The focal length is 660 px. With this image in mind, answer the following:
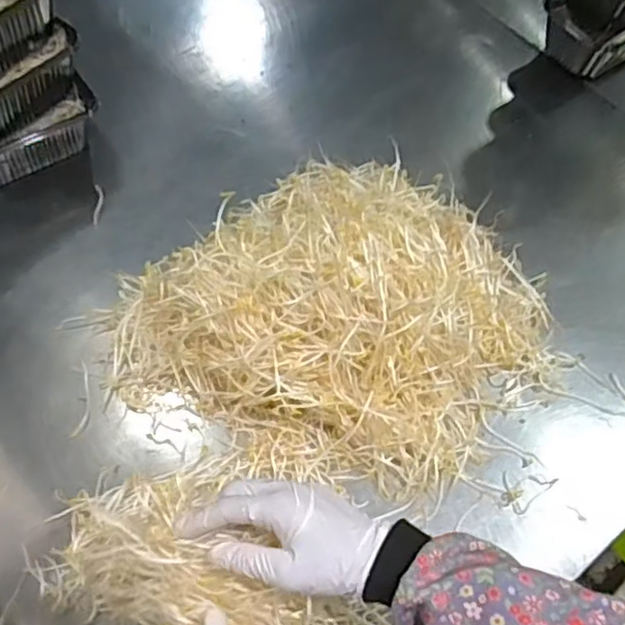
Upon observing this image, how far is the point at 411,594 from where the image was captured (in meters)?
0.378

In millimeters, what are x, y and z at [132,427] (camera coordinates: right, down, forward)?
(-180, 115, 641)

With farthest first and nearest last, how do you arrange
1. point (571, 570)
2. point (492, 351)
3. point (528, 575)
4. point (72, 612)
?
point (492, 351)
point (571, 570)
point (72, 612)
point (528, 575)

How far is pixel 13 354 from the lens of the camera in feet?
2.252

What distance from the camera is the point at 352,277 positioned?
64.1cm

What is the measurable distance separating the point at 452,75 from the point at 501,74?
0.063 metres

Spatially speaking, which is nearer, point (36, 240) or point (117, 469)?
point (117, 469)

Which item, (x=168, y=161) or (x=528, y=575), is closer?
(x=528, y=575)

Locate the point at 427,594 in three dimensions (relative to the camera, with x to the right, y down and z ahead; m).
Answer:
(0.070, 0.170, 0.378)

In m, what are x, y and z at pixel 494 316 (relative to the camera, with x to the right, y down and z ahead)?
(0.187, 0.008, 0.692)

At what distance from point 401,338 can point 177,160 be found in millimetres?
367

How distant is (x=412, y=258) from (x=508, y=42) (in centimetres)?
50.0

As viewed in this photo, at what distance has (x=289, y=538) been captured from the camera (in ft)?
1.355

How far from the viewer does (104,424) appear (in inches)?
25.26

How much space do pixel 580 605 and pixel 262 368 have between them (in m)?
0.344

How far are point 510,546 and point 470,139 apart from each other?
0.502 metres

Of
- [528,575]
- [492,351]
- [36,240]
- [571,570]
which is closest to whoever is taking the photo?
[528,575]

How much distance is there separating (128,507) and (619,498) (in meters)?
0.473

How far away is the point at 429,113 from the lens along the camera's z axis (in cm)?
91.7

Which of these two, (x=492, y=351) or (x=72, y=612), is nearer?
(x=72, y=612)

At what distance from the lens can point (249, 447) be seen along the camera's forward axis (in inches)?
24.98

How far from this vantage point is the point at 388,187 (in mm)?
757

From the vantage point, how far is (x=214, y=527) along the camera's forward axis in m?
0.437
